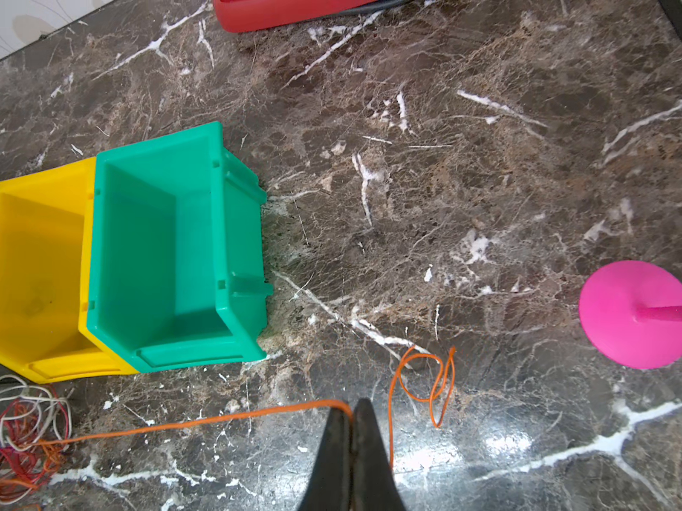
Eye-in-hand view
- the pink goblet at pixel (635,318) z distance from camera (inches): 8.2
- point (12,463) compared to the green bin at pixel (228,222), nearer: green bin at pixel (228,222)
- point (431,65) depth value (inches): 11.0
